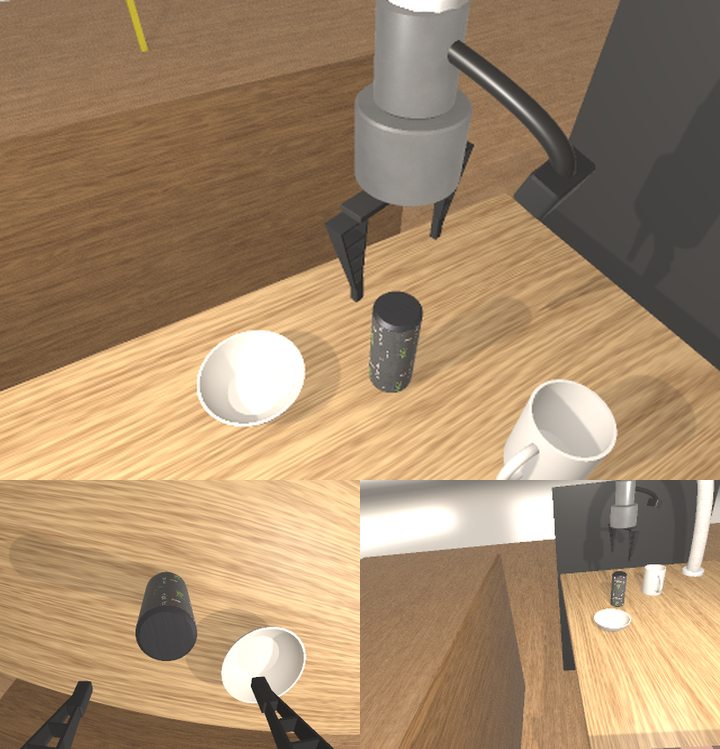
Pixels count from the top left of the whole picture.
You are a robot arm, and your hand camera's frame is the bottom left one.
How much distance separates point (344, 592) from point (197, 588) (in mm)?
224

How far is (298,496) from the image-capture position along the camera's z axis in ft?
1.063

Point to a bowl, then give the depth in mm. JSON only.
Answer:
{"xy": [265, 660], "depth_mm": 403}

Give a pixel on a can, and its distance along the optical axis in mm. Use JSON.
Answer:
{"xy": [166, 619], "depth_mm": 232}

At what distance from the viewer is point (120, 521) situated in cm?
32.8

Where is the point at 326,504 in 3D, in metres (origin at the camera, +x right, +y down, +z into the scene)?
(0.199, -0.146, 0.328)

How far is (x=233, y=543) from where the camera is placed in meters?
0.344

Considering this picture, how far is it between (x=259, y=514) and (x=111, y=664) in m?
0.288

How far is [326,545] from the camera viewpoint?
1.145ft

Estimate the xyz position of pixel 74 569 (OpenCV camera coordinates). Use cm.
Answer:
(-13.7, -5.8, 34.6)

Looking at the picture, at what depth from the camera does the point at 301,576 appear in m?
0.363

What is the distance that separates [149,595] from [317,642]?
28.1cm

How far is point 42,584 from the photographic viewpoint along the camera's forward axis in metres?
0.352

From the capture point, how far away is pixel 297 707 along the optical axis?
1.470 ft

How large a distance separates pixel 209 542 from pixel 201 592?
0.065 meters

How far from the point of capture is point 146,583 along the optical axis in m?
0.358
